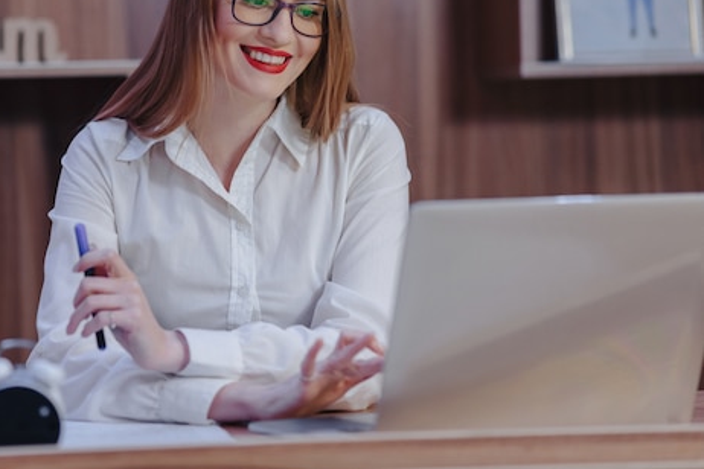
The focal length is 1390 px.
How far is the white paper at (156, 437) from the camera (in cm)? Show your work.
Endpoints: (60, 434), (230, 434)
True span ≈ 18.0 cm
Apparent span = 230 − 60 = 170 px
Distance from the camera = focal length × true span ÷ apparent span = 1390 × 18.0 ÷ 170 = 147.2 cm
